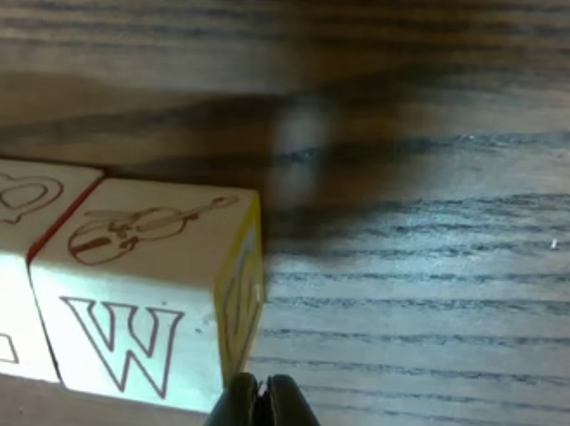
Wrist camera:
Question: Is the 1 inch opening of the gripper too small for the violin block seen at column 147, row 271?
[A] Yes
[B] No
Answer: A

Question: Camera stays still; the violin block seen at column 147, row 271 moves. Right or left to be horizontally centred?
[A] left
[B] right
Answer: B

